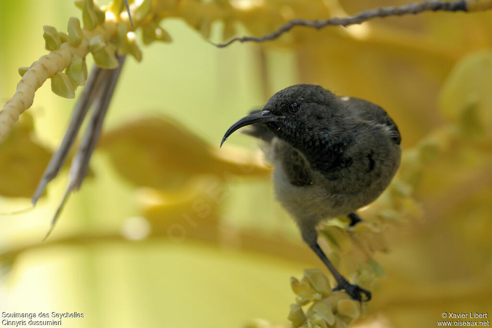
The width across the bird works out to 4.8 cm.
